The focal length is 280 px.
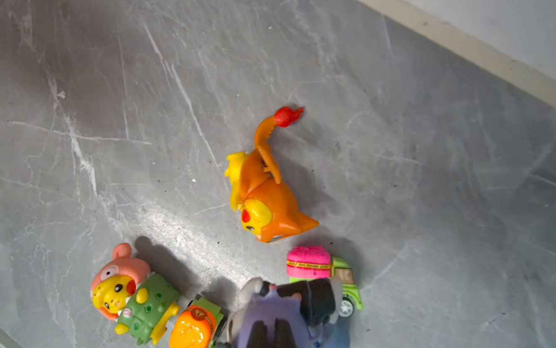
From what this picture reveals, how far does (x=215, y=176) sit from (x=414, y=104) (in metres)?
0.15

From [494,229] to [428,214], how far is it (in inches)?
1.67

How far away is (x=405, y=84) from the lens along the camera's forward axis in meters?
0.20

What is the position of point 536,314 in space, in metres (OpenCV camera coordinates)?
(0.170, 0.086, 0.186)

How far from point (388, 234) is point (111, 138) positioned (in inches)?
8.95

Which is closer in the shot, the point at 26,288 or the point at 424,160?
the point at 424,160

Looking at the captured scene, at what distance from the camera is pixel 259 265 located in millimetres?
211

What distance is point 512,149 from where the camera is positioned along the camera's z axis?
0.619 feet

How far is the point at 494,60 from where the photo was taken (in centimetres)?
13.6

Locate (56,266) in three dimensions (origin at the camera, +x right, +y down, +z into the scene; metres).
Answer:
(-0.191, 0.074, 0.234)

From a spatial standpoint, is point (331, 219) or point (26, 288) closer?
point (331, 219)

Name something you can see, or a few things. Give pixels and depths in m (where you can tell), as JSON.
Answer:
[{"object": "pink-topped green car", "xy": [321, 273]}, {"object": "orange-topped green car", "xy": [192, 336], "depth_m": 0.179}, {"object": "black-purple horned figurine", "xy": [263, 307], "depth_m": 0.105}, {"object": "pink-yellow figurine", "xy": [116, 279], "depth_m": 0.190}]

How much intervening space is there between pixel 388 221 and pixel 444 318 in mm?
71

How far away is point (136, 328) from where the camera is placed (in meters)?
0.18

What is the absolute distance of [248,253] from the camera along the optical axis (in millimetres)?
212

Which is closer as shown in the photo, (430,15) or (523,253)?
(430,15)

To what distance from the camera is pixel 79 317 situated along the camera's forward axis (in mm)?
231

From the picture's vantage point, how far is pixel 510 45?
0.13m
